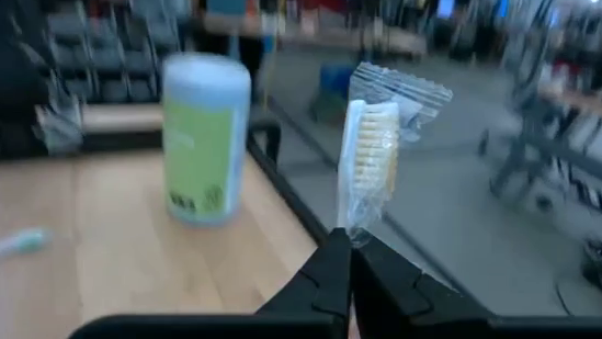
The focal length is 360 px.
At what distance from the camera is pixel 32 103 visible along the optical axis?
54.3 centimetres

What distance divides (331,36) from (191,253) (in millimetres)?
2346

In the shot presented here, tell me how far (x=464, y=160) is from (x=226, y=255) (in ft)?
9.745

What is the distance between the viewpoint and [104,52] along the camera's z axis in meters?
1.994

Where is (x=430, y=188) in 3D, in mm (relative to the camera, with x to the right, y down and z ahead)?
(926, 134, 2494)

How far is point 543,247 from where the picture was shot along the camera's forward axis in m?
2.116

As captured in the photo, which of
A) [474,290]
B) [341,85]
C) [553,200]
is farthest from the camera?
[341,85]

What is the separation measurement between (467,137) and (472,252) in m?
1.872

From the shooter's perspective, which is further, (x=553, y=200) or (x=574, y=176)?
(x=553, y=200)

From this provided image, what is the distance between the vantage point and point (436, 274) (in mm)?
1749

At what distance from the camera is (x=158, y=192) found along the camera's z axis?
56.9cm

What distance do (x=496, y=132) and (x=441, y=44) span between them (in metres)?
2.128

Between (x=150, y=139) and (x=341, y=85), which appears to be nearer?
(x=150, y=139)

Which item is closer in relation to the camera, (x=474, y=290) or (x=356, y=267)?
(x=356, y=267)

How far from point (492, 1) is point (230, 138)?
221.78 inches

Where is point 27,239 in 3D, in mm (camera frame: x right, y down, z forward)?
(-328, 85, 432)

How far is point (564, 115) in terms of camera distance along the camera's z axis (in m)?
2.444

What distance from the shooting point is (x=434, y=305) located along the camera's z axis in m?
0.059

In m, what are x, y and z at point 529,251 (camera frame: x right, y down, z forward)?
(1.368, 0.493, 2.046)

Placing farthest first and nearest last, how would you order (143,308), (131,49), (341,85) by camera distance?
(341,85) > (131,49) > (143,308)

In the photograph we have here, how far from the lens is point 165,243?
1.575ft

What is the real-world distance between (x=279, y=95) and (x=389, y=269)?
3.525 meters

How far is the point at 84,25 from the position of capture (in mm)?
1897
